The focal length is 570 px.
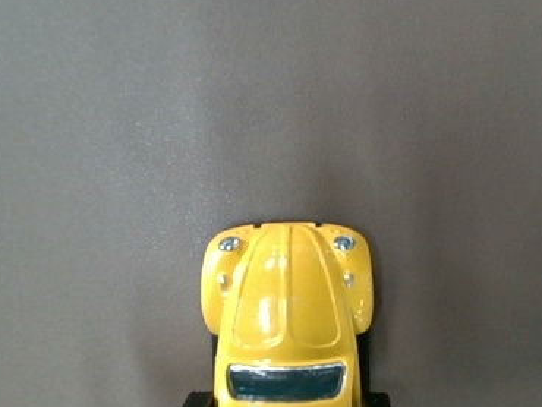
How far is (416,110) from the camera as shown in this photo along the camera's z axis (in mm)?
163

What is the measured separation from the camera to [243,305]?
144mm

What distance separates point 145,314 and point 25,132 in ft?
0.21

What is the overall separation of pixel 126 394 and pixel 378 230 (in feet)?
0.30

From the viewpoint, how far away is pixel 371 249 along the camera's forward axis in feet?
0.55

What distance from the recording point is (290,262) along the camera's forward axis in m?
0.14

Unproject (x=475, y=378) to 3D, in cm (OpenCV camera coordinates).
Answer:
(6.1, 5.3, 16.5)

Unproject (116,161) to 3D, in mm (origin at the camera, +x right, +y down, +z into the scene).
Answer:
(-45, -12, 171)

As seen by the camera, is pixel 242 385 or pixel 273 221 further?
pixel 273 221

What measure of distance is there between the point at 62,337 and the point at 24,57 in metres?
0.08

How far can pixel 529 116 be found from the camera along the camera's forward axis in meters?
0.16

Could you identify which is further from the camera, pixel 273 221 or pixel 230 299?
pixel 273 221

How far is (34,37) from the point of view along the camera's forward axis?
17.1cm

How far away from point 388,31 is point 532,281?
0.279 feet

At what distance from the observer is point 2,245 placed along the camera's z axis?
0.17 meters

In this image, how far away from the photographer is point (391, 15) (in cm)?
16.2
